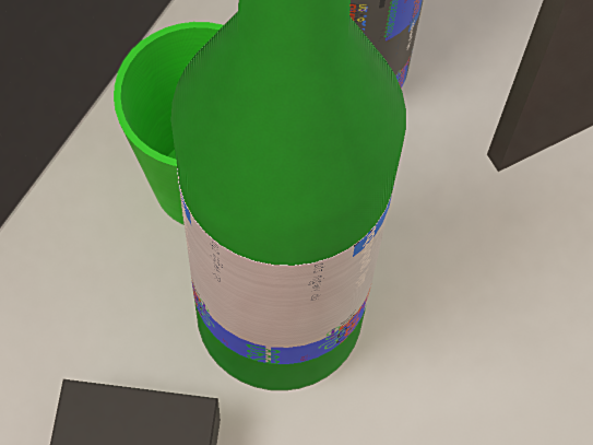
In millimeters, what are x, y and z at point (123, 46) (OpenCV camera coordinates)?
(-131, -133, 959)

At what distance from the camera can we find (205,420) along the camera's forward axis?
20.51 inches

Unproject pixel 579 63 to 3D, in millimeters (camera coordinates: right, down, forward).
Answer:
(91, -51, 409)

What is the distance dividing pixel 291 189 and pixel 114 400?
0.178 metres

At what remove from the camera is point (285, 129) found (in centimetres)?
36.9

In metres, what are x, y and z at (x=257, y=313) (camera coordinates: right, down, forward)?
(-0.015, 0.034, 0.474)

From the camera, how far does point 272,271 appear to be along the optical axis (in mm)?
432

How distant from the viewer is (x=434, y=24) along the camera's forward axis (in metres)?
0.643

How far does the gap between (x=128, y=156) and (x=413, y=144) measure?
0.138 m

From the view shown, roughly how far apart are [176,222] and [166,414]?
108 millimetres

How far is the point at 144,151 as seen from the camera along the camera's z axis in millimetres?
514

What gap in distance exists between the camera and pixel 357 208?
0.401m

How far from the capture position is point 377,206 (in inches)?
16.40

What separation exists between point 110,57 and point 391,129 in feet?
1.912

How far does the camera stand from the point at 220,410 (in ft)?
1.836

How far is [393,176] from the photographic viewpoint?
16.36 inches
